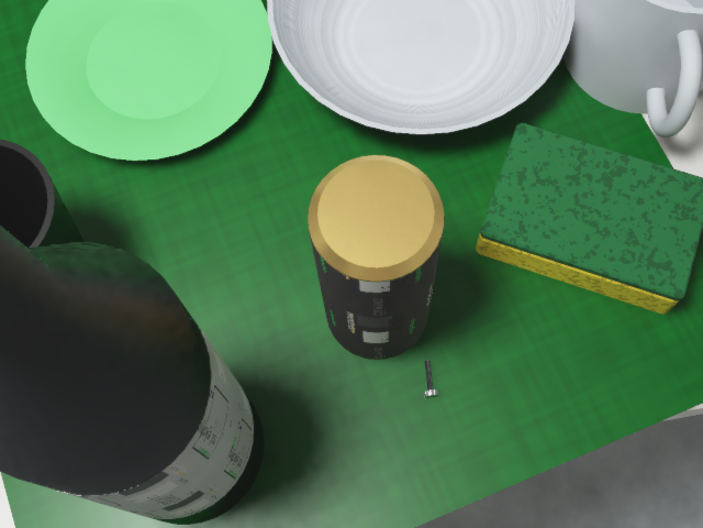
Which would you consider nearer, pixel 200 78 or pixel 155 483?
pixel 155 483

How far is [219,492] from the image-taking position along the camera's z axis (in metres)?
0.389

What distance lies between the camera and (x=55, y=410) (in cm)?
23.8

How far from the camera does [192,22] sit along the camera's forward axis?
1.741ft

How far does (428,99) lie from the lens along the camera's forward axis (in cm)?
50.8

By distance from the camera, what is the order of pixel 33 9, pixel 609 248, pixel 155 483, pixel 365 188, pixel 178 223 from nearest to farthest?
pixel 155 483 < pixel 365 188 < pixel 609 248 < pixel 178 223 < pixel 33 9

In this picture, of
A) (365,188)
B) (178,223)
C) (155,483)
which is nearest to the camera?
(155,483)

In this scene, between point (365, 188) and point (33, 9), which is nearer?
point (365, 188)

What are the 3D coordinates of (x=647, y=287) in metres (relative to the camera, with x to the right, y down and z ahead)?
(0.146, 0.012, 0.441)

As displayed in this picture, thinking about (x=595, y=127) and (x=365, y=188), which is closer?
(x=365, y=188)

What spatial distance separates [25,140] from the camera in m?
0.512

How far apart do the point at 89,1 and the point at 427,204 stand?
0.957ft

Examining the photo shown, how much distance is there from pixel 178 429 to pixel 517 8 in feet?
1.123

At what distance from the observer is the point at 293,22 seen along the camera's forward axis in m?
0.505

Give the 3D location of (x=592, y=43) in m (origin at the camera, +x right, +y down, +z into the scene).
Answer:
(0.128, -0.117, 0.476)

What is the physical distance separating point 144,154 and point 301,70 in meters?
0.097

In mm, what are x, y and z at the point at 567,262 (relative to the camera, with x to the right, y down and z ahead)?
(108, -1, 447)

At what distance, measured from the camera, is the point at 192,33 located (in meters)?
0.528

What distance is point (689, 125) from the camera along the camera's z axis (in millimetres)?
504

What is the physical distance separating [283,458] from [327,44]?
235 millimetres

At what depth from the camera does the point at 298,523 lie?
0.437 m

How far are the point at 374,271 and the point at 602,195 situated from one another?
6.82 inches

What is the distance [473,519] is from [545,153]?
678 mm
